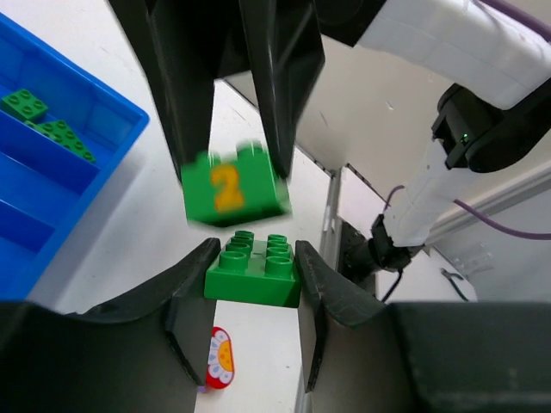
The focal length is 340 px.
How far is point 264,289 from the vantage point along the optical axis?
0.112 meters

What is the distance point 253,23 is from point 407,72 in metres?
0.696

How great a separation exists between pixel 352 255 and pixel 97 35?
0.576 m

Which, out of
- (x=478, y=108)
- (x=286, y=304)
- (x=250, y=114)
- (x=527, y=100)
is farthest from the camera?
(x=250, y=114)

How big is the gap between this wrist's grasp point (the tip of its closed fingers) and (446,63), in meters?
0.243

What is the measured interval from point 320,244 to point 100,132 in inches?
16.30

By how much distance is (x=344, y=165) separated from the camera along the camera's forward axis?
88.5 centimetres

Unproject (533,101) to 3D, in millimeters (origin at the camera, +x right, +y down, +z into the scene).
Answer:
(237, -98, 300)

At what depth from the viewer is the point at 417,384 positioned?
1.37 inches

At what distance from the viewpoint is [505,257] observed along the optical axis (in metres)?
0.983

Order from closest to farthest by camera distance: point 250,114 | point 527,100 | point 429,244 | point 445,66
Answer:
point 445,66 < point 527,100 < point 250,114 < point 429,244

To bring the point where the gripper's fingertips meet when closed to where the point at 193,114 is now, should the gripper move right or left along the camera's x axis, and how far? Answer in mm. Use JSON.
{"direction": "left", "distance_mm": 26}

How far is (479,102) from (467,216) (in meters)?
0.576

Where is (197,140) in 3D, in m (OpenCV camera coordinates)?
(-0.029, -0.028, 0.137)

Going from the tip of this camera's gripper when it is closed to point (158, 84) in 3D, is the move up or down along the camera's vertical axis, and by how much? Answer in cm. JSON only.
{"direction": "up", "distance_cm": 6.1}

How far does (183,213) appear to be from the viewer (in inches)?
18.52

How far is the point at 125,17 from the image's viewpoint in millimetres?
120

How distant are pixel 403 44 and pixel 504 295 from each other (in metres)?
1.158

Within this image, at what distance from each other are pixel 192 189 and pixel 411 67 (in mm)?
720

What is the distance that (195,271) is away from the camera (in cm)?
10.5

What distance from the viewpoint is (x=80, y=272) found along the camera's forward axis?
0.346 meters

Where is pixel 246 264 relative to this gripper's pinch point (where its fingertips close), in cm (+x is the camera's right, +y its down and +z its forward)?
(-0.3, 0.3, -2.7)

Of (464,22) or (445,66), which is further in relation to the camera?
(445,66)

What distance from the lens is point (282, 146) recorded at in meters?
0.116

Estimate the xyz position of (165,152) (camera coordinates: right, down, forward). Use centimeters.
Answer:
(-15.5, -8.5, 50.6)

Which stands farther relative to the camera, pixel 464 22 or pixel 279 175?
pixel 464 22

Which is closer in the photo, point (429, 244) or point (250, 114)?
point (250, 114)
